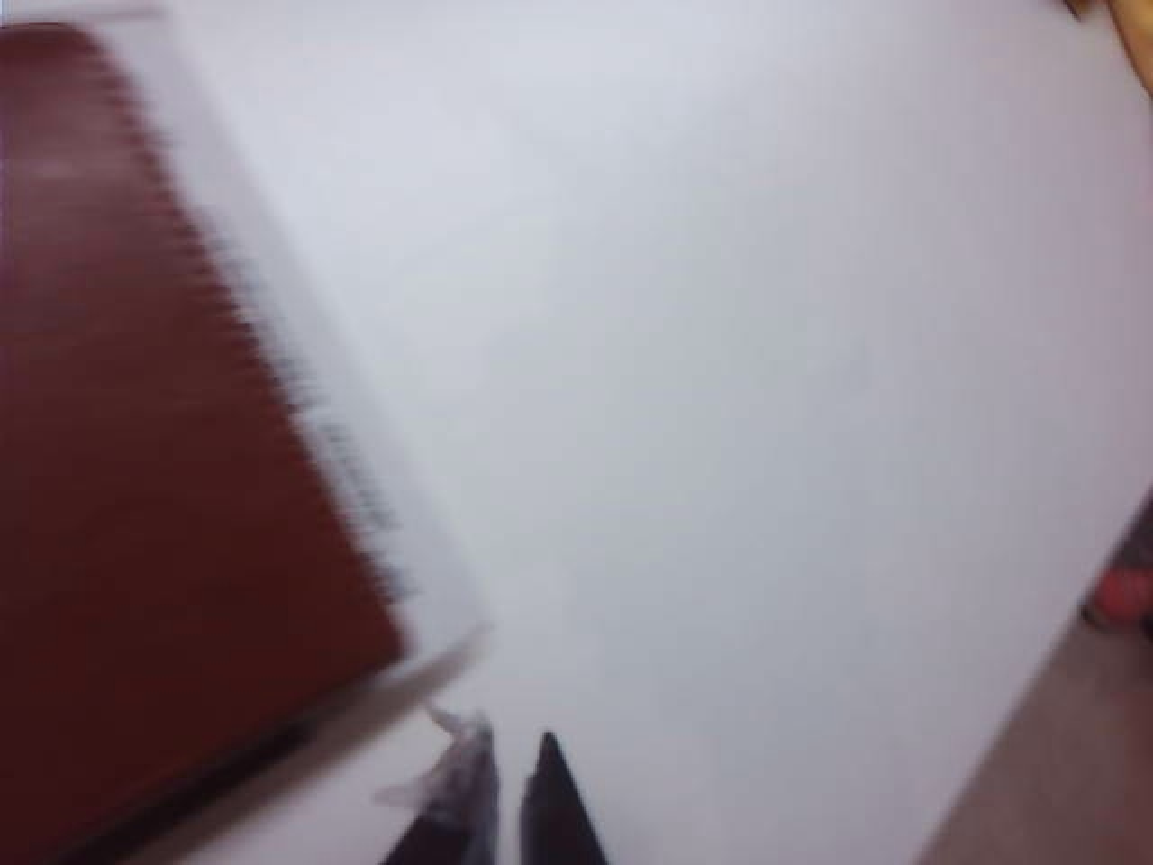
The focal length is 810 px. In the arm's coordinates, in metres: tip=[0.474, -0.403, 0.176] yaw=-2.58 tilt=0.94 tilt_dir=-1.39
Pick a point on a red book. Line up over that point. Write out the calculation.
Red book: at (164, 435)
Where the gripper would land: (311, 739)
Error right in the image ≈ -0.044 m
Error up in the image ≈ 0.055 m
Image right, in the arm's axes = (cos(yaw), sin(yaw)) = (cos(-2.58), sin(-2.58)) = (-0.846, -0.533)
Image up, in the arm's axes = (-sin(yaw), cos(yaw)) = (0.533, -0.846)
Move = error right × image right + error up × image up = -0.044 × (-0.846, -0.533) + 0.055 × (0.533, -0.846) = (0.067, -0.023) m
Goal = tip + move = (0.474, -0.403) + (0.067, -0.023) = (0.541, -0.426) m
Length of the move = √(0.067² + (-0.023)²) = 0.071 m
Lined up before the move (within 0.02 m)? 0.071 ≥ 0.02, so no
